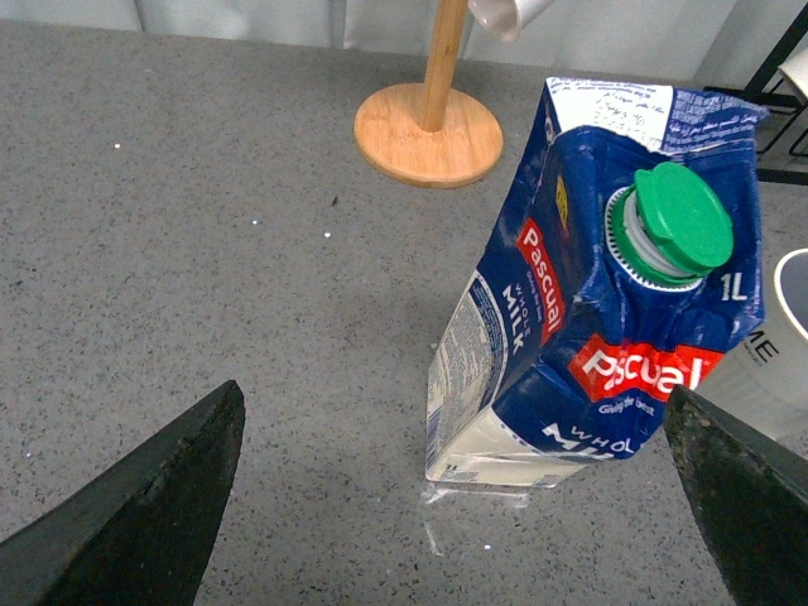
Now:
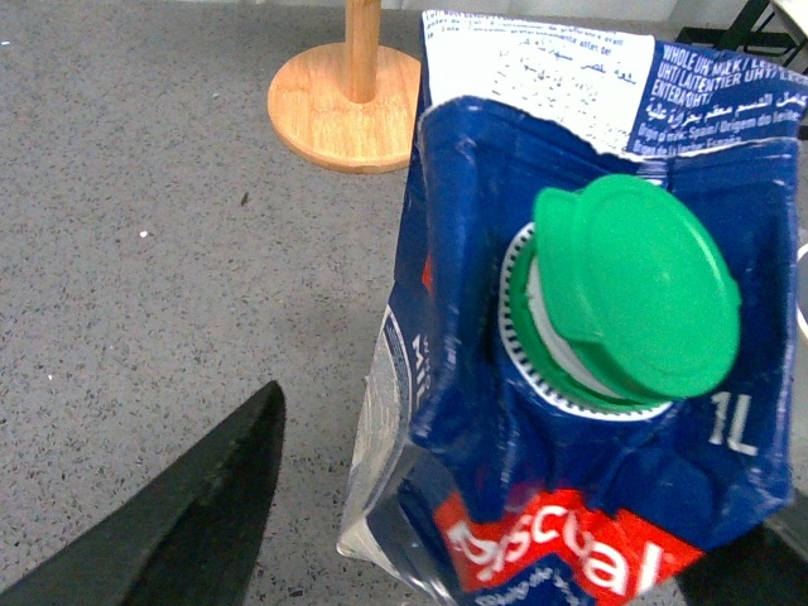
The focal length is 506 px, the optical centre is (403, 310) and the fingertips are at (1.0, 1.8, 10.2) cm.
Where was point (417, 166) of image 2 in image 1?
[526, 168]
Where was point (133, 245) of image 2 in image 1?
[247, 230]
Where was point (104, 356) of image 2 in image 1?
[225, 311]
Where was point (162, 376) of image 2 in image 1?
[270, 330]
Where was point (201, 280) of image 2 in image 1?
[300, 260]
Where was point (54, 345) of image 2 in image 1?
[187, 300]
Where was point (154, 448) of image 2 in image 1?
[265, 382]
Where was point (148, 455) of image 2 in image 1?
[259, 387]
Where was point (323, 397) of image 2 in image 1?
[397, 356]
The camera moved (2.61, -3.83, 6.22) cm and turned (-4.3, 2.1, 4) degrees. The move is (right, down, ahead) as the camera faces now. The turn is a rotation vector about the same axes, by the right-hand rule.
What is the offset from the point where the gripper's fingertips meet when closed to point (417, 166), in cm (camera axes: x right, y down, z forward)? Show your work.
In image 1: (526, 168)
Lens distortion: small
Corrected for the turn = (526, 168) rotated by (4.3, -2.1, -4) degrees = (498, 120)
Shift in x = 498 − 417 = 81 px
Pixels from centre = 498 − 403 = 95 px
Depth = (focal length × move right − pixels from centre × move ahead) ÷ shift = (506 × 2.61 − 95 × 6.22) ÷ 81 = (1320.66 − 590.9) ÷ 81 = 729.76 ÷ 81 = 9.0 cm
Right of the camera = (x − centre x) × depth ÷ focal length = (417 − 403) × 9.0 ÷ 506 = 0.2 cm
Down from the camera = (y − centre y) × depth ÷ focal length = (166 − 310) × 9.0 ÷ 506 = -2.6 cm
Offset = (right, down, depth) − fingertips = (0.2, -2.6, 9.0) − (1.0, 1.8, 10.2) = (-0.8, -4.4, -1.2) cm
Between the fingers? no
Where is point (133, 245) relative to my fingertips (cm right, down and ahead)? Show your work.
In image 1: (247, 230)
Lens distortion: small
Corrected for the turn = (247, 230) rotated by (4.3, -2.1, -4) degrees = (217, 201)
Shift in x = 217 − 133 = 84 px
Pixels from centre = 217 − 403 = -186 px
Depth = (focal length × move right − pixels from centre × move ahead) ÷ shift = (506 × 2.61 − (-186) × 6.22) ÷ 84 = (1320.66 − (-1156.92)) ÷ 84 = 2477.58 ÷ 84 = 29.5 cm
Right of the camera ≈ -15.9 cm
Down from the camera ≈ -3.8 cm
Offset = (right, down, depth) − fingertips = (-15.9, -3.8, 29.5) − (1.0, 1.8, 10.2) = (-16.9, -5.6, 19.3) cm
Between the fingers? no
